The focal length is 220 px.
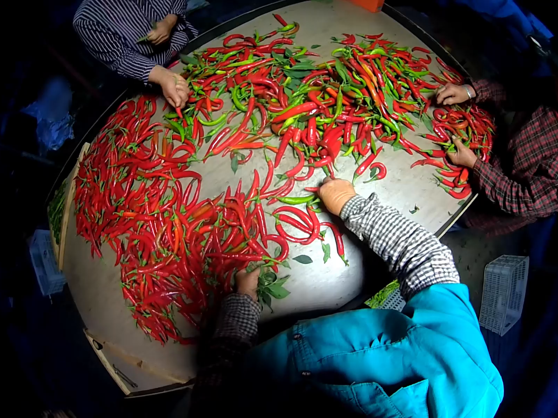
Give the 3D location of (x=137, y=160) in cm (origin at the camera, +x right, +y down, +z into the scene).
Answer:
(-51.6, -17.5, 63.9)

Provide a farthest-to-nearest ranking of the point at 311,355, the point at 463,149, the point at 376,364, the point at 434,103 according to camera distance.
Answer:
1. the point at 434,103
2. the point at 463,149
3. the point at 311,355
4. the point at 376,364

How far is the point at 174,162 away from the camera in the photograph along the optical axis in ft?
2.02

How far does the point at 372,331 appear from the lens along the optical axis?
237 millimetres

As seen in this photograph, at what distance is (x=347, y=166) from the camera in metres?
0.58

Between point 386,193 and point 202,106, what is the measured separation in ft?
2.14

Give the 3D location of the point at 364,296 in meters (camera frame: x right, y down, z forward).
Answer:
(0.239, 0.248, 0.536)

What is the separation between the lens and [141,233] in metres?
0.59

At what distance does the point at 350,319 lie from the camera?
28.1cm

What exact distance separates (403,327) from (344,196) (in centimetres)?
30.3

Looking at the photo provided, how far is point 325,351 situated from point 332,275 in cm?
34.4

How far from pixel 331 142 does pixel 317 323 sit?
1.424 feet

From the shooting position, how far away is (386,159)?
568 millimetres

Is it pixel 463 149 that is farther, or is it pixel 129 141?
pixel 129 141

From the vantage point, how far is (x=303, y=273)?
564mm

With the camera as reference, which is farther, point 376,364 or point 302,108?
point 302,108

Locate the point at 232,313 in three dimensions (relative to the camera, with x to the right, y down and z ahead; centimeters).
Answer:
(-10.1, 22.3, 41.5)

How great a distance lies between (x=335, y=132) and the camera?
21.45 inches

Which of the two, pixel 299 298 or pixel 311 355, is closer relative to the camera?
pixel 311 355

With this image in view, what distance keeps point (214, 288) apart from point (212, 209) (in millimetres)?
222

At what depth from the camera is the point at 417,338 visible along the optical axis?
0.554 ft

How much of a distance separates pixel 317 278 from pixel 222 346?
0.32 m

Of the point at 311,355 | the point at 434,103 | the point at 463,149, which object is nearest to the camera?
the point at 311,355
